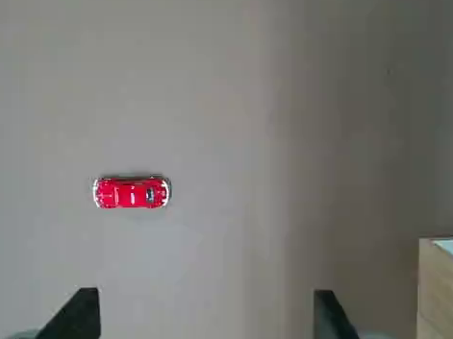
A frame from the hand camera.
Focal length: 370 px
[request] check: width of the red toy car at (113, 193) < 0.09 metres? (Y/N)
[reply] Y
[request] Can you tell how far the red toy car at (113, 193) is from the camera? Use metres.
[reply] approximately 0.565 metres
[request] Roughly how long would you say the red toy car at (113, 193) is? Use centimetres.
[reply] approximately 11.7 centimetres
